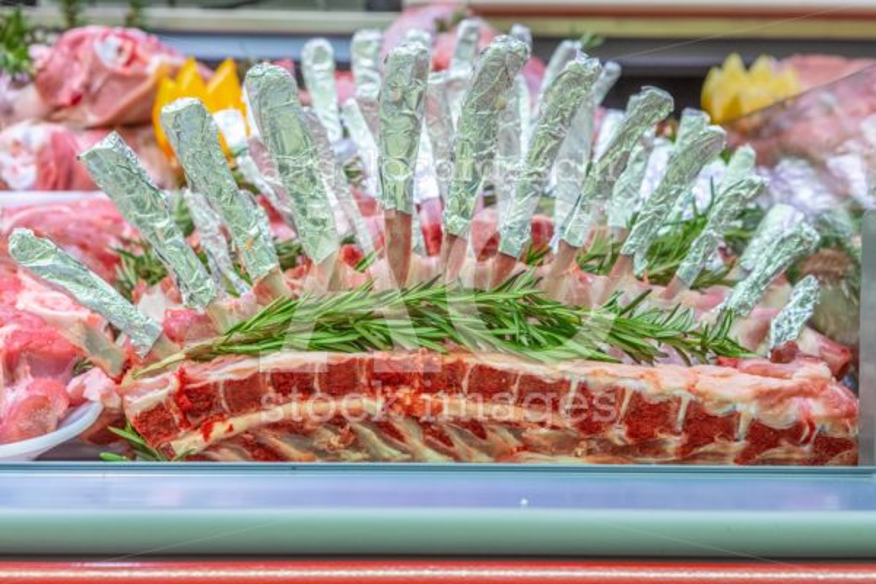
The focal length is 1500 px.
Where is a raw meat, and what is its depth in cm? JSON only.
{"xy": [497, 410], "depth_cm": 68.6}
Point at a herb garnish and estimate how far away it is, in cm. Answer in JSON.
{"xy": [469, 324], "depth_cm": 70.5}
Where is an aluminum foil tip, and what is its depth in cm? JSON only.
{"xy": [546, 148], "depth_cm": 70.1}
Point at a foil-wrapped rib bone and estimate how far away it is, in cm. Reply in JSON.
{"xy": [400, 148], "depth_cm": 67.5}
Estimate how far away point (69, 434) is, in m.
0.723
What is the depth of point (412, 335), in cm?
69.8
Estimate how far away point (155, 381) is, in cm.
68.5
